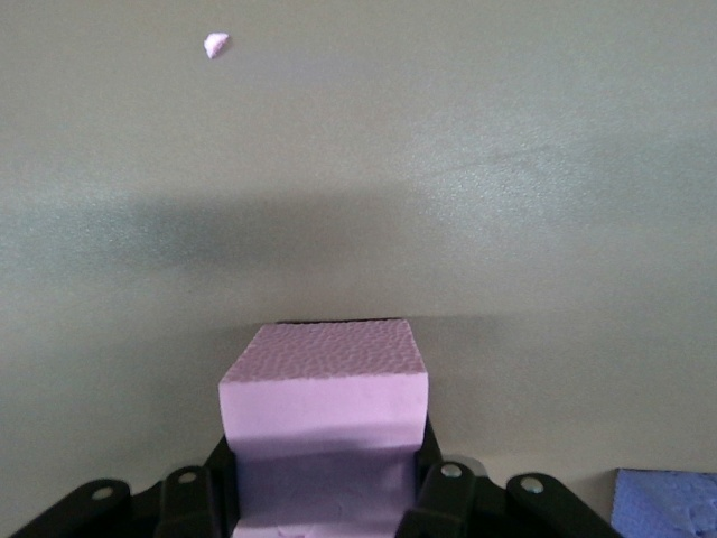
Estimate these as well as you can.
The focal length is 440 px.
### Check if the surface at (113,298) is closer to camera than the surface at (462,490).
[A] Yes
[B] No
B

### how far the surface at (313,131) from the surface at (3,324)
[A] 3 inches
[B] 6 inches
B

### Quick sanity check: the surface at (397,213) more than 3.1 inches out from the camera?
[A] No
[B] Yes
B

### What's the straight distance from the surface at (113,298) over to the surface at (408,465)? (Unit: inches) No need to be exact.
6 inches.

